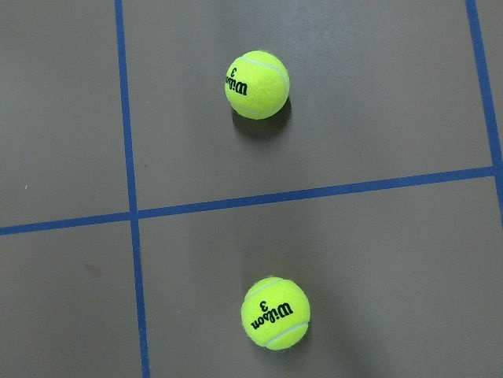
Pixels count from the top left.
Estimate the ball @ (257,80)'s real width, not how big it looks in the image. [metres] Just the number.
0.07
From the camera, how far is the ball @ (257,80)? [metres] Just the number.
0.35
